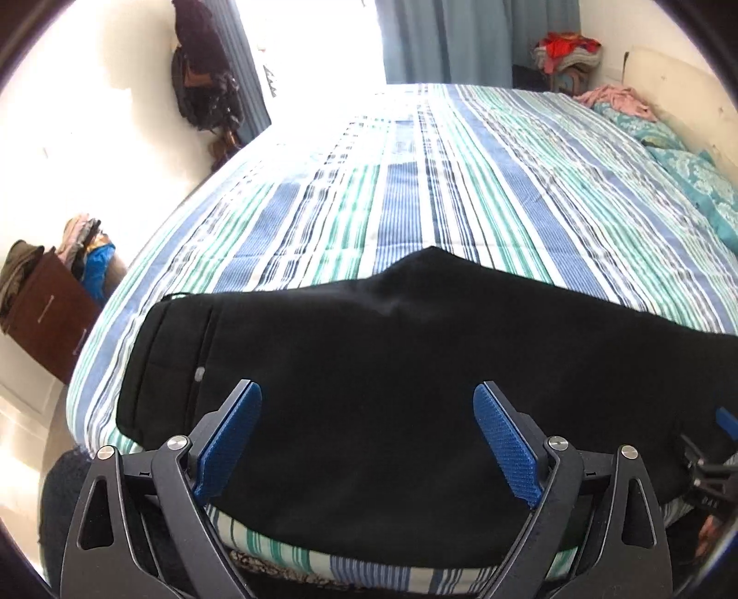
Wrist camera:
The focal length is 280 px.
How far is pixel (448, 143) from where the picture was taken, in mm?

526 mm

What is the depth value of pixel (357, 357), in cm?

20.7 cm

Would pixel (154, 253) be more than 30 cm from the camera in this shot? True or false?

True

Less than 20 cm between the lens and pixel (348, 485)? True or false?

True

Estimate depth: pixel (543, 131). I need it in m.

0.609 m

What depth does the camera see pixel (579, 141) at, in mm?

564 mm

